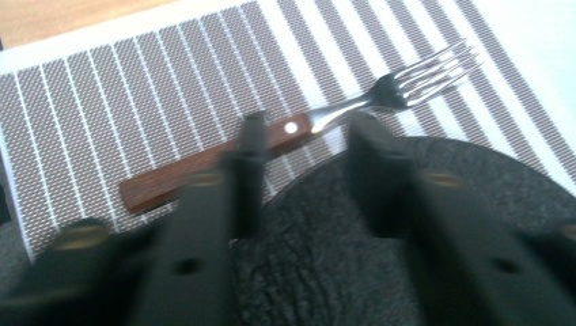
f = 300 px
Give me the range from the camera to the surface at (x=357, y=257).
It's 13.6cm away.
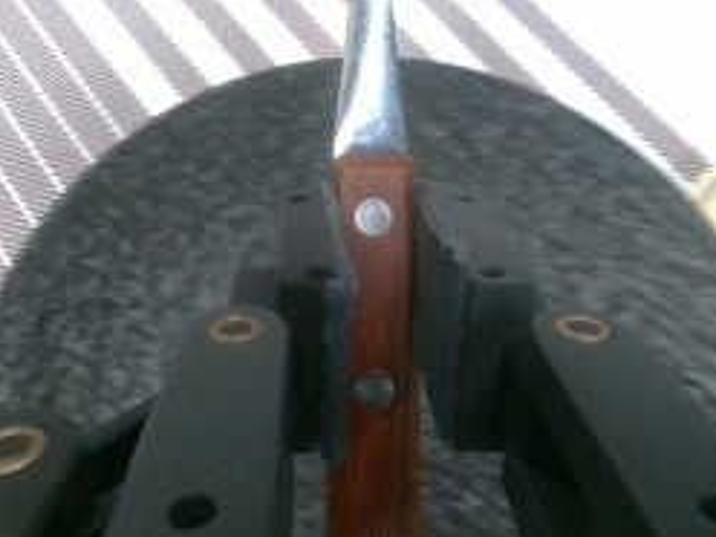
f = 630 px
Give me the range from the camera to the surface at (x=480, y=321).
It's 8.4cm away.
